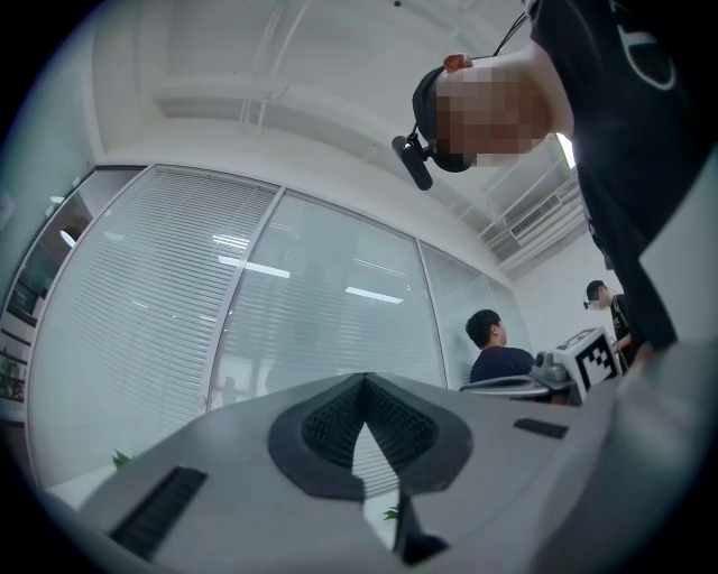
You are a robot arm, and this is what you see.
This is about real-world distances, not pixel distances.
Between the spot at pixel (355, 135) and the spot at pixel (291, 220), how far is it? 160.1 cm.
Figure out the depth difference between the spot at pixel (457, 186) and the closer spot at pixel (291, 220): 109.8 cm.
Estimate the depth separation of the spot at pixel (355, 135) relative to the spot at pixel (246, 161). 59.2 cm.
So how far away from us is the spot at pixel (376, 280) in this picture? 98.1 cm.
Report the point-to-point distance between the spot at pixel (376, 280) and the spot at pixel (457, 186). 217.3 cm.
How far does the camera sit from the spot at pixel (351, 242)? 105.3 cm.
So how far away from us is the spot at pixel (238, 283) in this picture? 62.9 cm.
